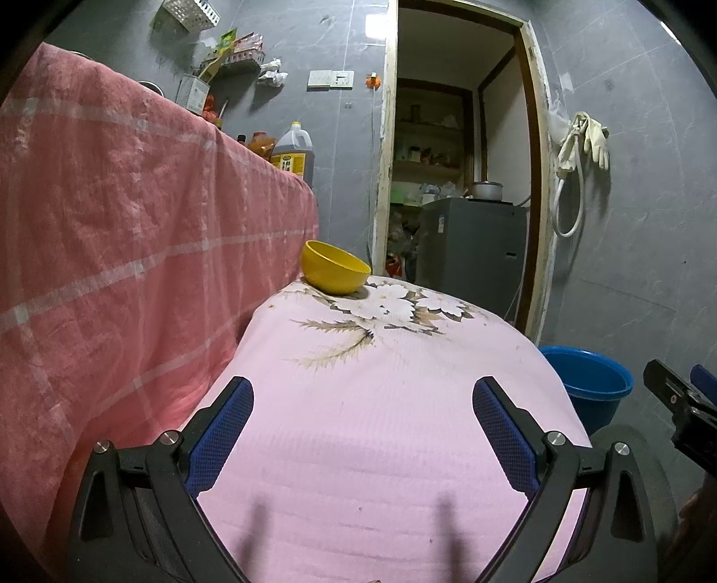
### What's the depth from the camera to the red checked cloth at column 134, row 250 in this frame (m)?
0.143 m.

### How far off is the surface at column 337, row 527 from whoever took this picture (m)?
0.107 m.

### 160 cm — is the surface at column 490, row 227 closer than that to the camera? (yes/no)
Yes.

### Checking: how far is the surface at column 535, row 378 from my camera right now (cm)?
27.8 cm.

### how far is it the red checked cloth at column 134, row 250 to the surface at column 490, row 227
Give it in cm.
145.9 cm.

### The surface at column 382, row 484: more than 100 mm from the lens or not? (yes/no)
Yes.

